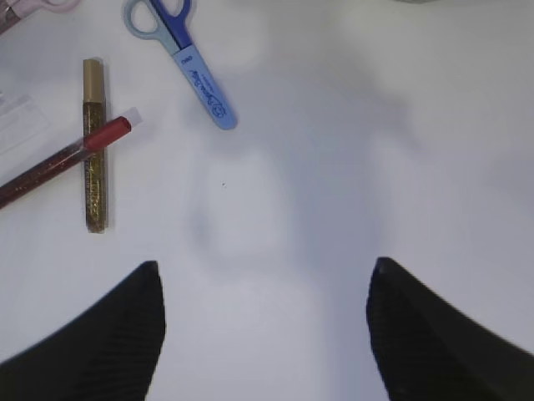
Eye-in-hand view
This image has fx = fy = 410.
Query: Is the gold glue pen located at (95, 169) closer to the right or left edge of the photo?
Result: Left.
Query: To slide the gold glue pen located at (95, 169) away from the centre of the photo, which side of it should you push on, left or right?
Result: Right.
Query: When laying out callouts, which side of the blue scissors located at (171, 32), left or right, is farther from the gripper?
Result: Left.
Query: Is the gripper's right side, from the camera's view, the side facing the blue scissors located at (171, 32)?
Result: No.
